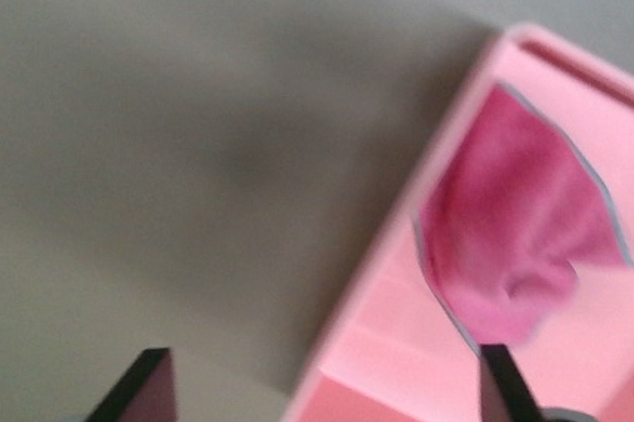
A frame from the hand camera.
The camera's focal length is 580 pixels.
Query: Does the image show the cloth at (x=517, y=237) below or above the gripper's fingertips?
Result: above
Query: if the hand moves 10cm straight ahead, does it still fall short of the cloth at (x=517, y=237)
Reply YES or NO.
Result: YES
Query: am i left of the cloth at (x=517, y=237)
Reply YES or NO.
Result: YES
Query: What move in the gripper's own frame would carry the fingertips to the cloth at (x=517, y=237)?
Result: right by 11.3cm, then down by 2.3cm, then forward by 21.2cm
